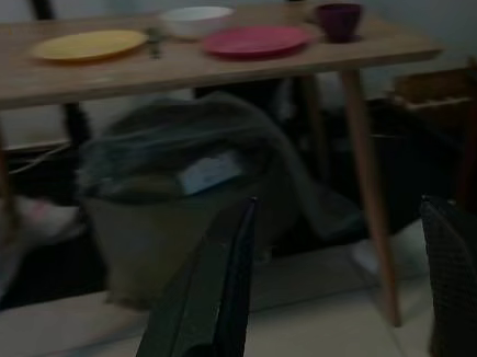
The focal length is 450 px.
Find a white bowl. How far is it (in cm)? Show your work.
Position in the image: (197, 21)
Endpoints: (163, 22), (228, 22)
Span in pixels = 228 − 163 = 65 px
Actual span ≈ 12.5 cm
Distance = focal length × actual span / span in pixels = 450 × 12.5 / 65 = 86.5 cm
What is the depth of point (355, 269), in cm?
115.0
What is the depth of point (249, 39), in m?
0.797
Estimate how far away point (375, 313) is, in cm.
102.2
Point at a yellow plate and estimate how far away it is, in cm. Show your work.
Position in the image: (93, 45)
Endpoints: (32, 54), (146, 38)
Span in pixels = √((146 − 32)² + (54 − 38)²) = 115 px
Actual span ≈ 20.0 cm
Distance = focal length × actual span / span in pixels = 450 × 20.0 / 115 = 78.3 cm
